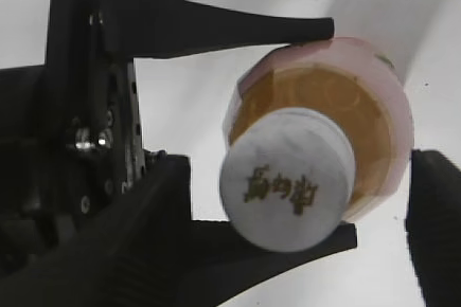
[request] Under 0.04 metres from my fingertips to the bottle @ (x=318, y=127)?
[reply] yes
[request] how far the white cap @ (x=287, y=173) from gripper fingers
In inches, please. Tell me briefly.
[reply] The Euclidean distance from the gripper fingertips to the white cap @ (x=287, y=173) is 0.3 inches.
